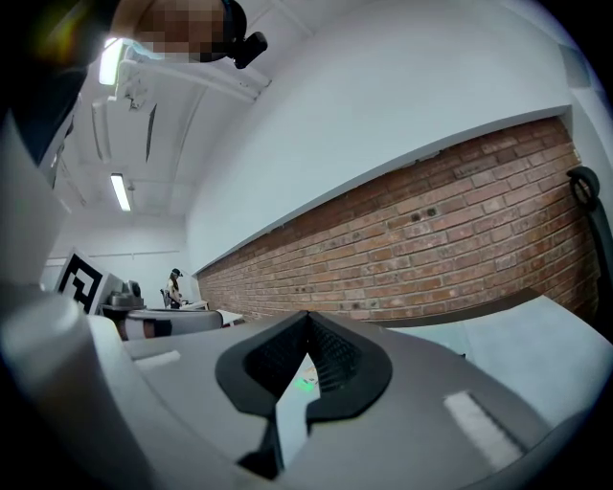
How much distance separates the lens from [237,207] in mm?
1184

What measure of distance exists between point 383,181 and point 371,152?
16.1cm

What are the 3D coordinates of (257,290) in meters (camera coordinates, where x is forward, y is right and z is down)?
(1.290, -0.490, 0.456)

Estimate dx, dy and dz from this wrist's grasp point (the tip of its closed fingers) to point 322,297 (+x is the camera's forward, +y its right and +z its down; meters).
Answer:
(0.733, 0.089, 0.278)

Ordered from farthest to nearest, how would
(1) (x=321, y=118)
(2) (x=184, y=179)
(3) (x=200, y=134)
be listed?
(2) (x=184, y=179) → (3) (x=200, y=134) → (1) (x=321, y=118)

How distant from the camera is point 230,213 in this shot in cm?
127.5

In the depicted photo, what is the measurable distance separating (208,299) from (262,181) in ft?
9.876

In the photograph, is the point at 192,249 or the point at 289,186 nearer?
the point at 289,186

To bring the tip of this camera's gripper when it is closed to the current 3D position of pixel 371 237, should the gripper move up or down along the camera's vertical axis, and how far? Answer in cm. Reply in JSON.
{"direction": "up", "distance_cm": 7.6}

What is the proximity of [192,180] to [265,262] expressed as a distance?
270.1cm

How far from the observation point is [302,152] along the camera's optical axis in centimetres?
70.4

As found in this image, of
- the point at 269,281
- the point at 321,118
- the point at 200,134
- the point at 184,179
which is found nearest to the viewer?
the point at 321,118

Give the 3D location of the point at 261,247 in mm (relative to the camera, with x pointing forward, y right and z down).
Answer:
(1191, -398, 41)

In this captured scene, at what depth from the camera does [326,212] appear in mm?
796

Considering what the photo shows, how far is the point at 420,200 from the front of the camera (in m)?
0.507

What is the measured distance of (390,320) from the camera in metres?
0.594

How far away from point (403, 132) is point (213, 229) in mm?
2018

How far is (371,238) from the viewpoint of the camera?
654 mm

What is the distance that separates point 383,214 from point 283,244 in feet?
2.250

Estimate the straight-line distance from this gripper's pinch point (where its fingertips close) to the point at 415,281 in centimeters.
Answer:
64.7

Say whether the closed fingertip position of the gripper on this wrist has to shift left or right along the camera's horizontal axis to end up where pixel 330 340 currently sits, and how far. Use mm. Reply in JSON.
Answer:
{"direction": "right", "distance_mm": 21}

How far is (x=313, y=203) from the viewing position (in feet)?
2.384

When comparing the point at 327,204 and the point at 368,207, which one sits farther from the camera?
the point at 327,204

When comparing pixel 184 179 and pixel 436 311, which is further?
pixel 184 179

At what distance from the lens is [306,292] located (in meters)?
0.916

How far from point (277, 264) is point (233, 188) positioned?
0.850m

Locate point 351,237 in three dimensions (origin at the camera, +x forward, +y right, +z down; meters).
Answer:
(0.716, 0.215, -0.024)
